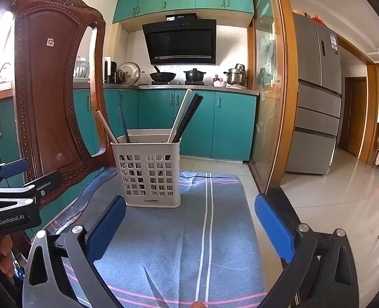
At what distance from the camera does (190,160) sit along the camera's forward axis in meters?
1.70

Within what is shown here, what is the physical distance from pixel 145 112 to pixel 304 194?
1.84 metres

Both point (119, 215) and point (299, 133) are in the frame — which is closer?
point (119, 215)

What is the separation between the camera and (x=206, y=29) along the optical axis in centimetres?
139.6

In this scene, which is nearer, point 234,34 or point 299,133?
point 299,133

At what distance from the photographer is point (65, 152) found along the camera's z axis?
293mm

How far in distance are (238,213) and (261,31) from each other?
6.078ft

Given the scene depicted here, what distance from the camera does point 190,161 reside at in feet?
5.54

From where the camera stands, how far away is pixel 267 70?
117.1cm

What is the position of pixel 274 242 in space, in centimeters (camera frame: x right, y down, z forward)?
(5.0, 5.2, 7.1)

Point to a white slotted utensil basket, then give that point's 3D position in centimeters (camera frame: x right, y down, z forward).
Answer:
[147, 174], at (-8.6, 4.3, 30.7)

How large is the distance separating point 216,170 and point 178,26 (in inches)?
69.11

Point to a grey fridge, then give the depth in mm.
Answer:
(317, 96), 1164 mm

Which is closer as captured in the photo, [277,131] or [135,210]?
[135,210]

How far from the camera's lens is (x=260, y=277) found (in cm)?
15.5

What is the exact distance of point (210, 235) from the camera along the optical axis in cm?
25.6

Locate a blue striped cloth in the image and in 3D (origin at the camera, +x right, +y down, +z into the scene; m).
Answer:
[183,240], at (-0.011, 0.155, 0.247)

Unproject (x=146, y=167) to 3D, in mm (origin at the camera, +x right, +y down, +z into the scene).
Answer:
(-86, 27, 301)

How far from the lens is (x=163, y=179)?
1.025 ft

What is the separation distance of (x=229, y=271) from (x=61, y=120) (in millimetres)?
464
